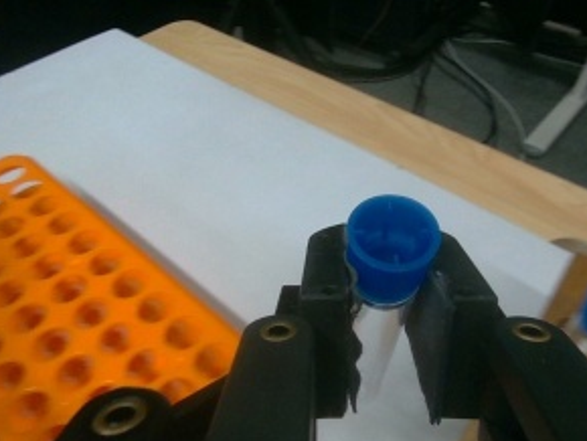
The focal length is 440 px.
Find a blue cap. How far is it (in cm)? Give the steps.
Pixel: (393, 229)
Opposite edges: (393, 195), (393, 304)
Apparent size = 304 - 195 = 109 px
True size ≈ 2.2 cm
Depth = focal length × true size / apparent size = 440 × 2.2 / 109 = 8.9 cm
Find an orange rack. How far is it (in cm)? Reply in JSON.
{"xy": [51, 318], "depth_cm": 21.8}
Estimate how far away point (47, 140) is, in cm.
38.6
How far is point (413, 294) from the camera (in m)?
0.09
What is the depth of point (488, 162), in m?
0.40
